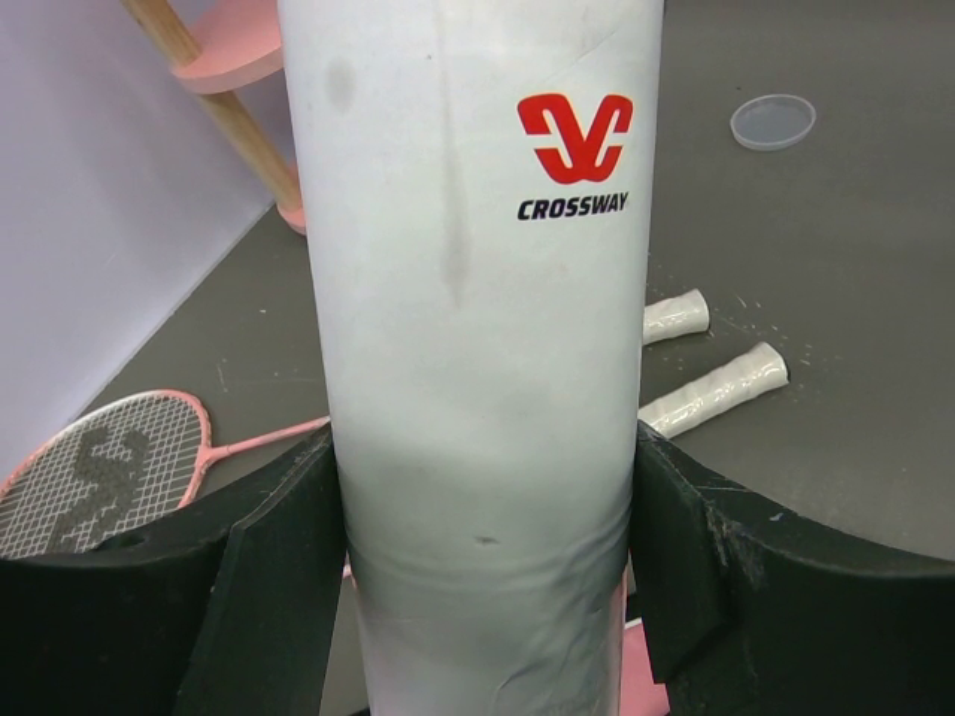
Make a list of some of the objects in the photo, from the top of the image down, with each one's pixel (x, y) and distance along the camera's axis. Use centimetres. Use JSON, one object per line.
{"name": "pink wooden shelf rack", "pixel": [236, 44], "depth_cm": 47.7}
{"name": "clear plastic lid", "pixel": [778, 121], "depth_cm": 50.5}
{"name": "pink badminton racket", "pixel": [136, 460], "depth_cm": 51.6}

